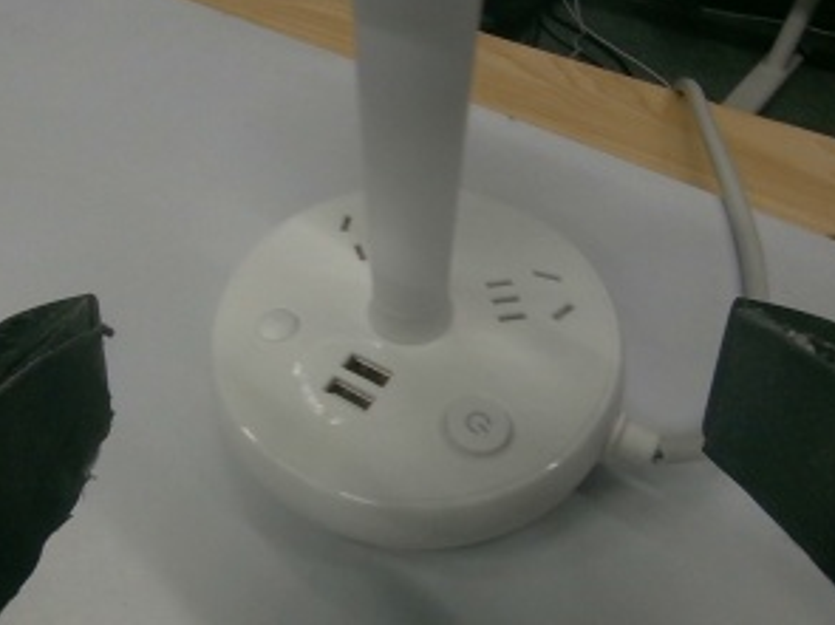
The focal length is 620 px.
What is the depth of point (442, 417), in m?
0.154
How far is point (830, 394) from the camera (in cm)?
6.9
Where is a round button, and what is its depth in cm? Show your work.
Location: (476, 425)
Opposite edges: (445, 425), (510, 425)
Size in pixels = 510 - 445 = 65 px
Actual size ≈ 1.6 cm
Depth = focal length * actual size / size in pixels = 620 * 1.6 / 65 = 15.3 cm
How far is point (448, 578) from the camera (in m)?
0.158
